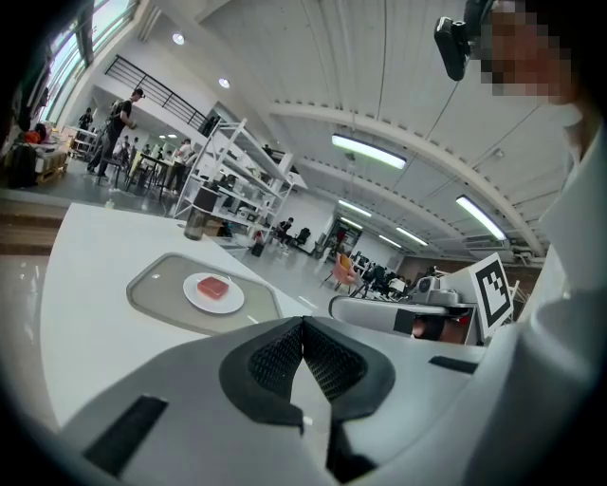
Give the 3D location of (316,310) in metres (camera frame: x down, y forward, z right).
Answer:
(1.024, 2.111, 0.215)

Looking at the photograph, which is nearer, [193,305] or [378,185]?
[193,305]

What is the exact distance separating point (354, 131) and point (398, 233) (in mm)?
3942

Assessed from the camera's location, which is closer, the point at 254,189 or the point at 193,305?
the point at 193,305

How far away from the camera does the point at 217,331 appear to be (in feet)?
0.750

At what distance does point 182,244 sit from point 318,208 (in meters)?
4.790

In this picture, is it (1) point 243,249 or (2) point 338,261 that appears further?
(2) point 338,261

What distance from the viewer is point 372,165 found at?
8.779 feet

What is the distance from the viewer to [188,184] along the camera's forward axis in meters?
1.781

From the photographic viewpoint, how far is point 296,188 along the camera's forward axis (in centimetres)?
517.9

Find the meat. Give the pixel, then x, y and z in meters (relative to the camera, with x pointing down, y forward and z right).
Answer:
[214, 287], at (0.102, 0.310, -0.212)

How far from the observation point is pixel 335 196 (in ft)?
15.726

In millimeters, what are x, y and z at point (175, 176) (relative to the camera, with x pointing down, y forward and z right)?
(-1963, 3057, -3589)

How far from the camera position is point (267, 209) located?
9.836 ft

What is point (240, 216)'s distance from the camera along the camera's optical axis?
9.272 feet

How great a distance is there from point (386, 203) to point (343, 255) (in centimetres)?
208.3

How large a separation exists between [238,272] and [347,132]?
282.5 centimetres

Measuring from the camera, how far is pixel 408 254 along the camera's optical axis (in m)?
4.486
